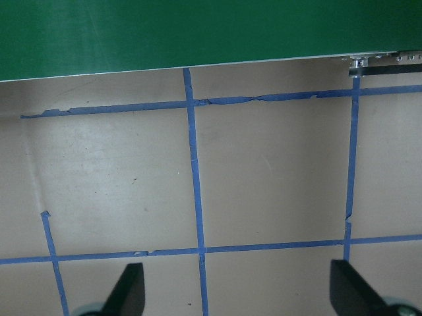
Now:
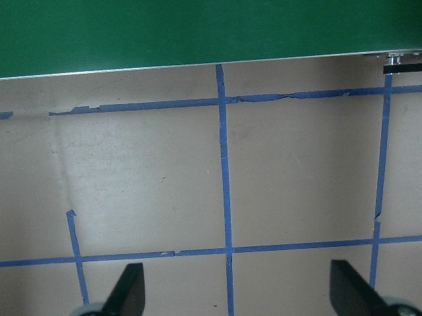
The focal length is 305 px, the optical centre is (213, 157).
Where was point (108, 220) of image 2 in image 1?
[82, 220]
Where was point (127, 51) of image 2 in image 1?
[88, 56]
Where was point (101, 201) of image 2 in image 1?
[74, 202]
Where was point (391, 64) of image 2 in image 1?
[356, 66]
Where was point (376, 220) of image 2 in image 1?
[347, 221]
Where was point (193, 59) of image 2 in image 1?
[154, 64]
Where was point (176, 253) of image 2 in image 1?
[150, 253]
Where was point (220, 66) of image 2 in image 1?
[188, 69]
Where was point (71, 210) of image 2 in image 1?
[45, 211]
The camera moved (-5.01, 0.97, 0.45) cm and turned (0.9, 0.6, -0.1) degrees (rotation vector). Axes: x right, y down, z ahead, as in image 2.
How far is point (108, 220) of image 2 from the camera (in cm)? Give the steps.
In image 1: (82, 220)
Lens distortion: small
Without the rotation = (82, 220) rotated by (-0.9, -0.6, 0.1) degrees = (78, 225)
Disparity in x = 78 - 108 = -30 px
Pixels from centre = 78 - 213 = -135 px
Depth = (focal length * move right - pixels from centre * move ahead) / disparity = (305 * (-5.01) - (-135) * 0.45) / (-30) = (-1528.05 - (-60.75)) / (-30) = -1467.3 / (-30) = 48.9 cm
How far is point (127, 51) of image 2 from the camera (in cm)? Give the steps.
In image 1: (88, 56)
Lens distortion: small
Without the rotation = (88, 56) rotated by (-0.9, -0.6, 0.1) degrees = (85, 61)
Disparity in x = 85 - 127 = -42 px
Pixels from centre = 85 - 213 = -128 px
Depth = (focal length * move right - pixels from centre * move ahead) / disparity = (305 * (-5.01) - (-128) * 0.45) / (-42) = (-1528.05 - (-57.6)) / (-42) = -1470.45 / (-42) = 35.0 cm
